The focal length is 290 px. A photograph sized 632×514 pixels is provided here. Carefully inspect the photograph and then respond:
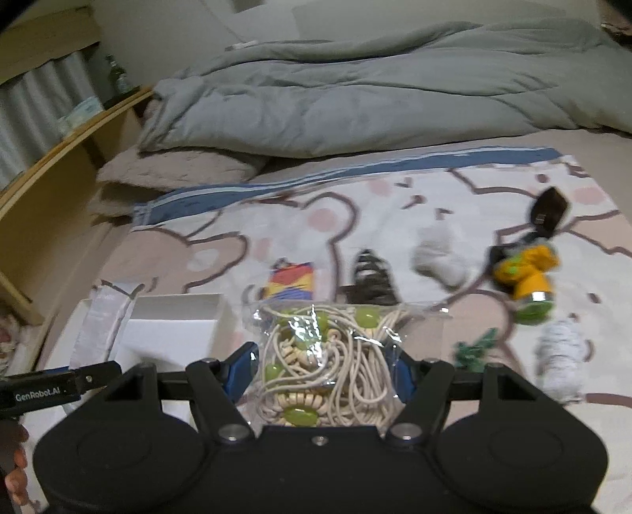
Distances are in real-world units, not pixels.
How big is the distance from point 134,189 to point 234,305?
0.500m

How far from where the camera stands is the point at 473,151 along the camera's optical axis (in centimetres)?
49.2

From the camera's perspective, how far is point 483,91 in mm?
502

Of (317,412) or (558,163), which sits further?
(558,163)

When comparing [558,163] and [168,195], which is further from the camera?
[168,195]

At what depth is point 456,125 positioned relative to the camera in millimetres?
534

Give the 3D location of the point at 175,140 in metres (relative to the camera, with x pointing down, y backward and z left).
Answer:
(-0.303, -0.558, 0.332)

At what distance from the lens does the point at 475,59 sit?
0.518m

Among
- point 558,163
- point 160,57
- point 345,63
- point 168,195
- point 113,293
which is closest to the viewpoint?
point 113,293

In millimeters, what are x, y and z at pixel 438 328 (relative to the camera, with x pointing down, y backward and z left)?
(56, -286, -120)

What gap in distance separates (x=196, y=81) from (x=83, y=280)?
0.564 m

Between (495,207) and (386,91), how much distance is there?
0.384 m

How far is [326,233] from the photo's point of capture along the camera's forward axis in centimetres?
42.6

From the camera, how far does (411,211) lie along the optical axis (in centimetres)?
40.4

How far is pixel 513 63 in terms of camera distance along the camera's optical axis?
1.557 ft

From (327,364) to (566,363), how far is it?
21.8cm

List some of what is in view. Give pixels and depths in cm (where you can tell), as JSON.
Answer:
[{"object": "grey packet", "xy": [105, 324], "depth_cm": 20.4}, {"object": "grey duvet", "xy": [356, 91], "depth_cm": 59.0}, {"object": "white box", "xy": [178, 320], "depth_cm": 38.8}, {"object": "wooden shelf", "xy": [59, 158]}]

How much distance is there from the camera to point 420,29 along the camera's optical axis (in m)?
0.658
